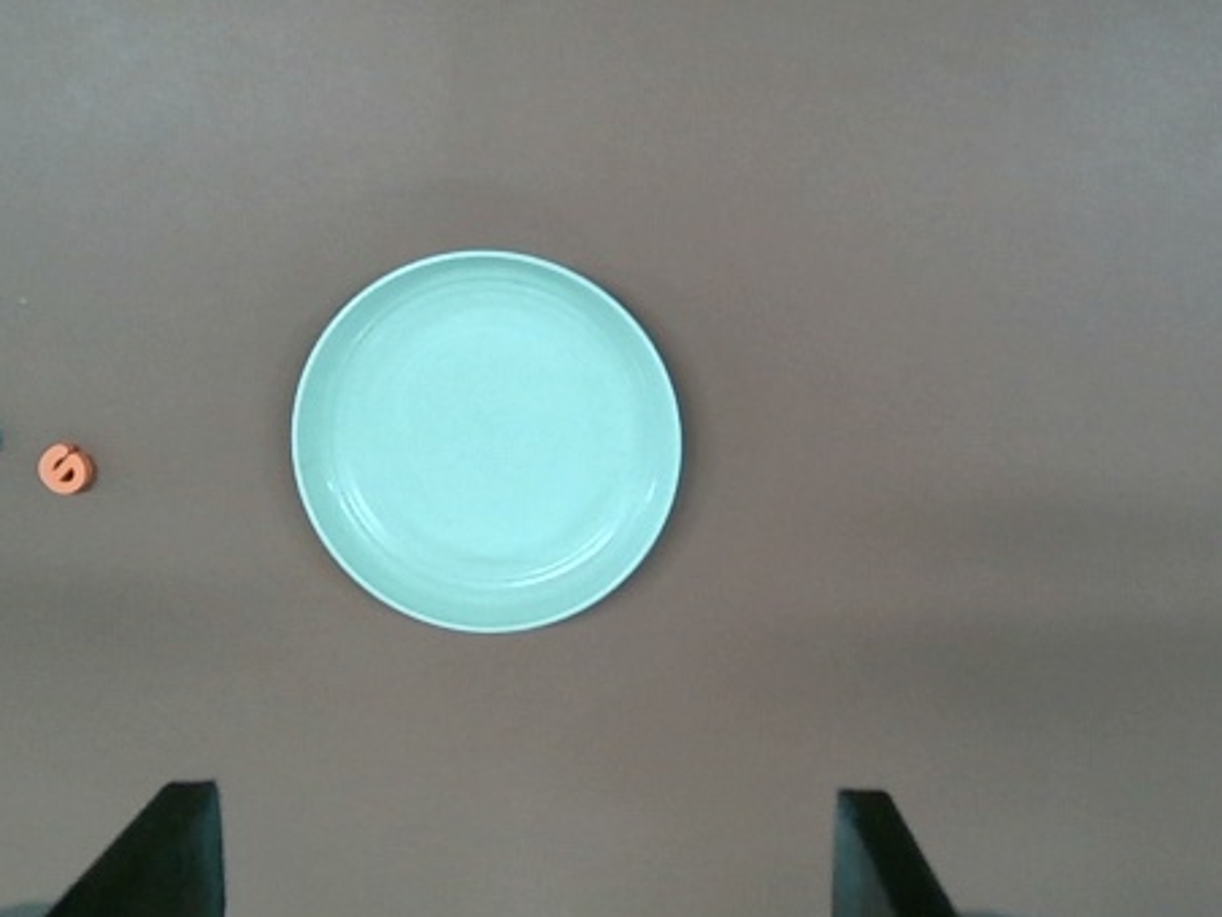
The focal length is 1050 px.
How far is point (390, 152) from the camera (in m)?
0.532
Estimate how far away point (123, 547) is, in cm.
57.5
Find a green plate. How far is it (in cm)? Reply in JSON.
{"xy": [487, 444], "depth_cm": 55.3}
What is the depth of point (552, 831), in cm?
59.8
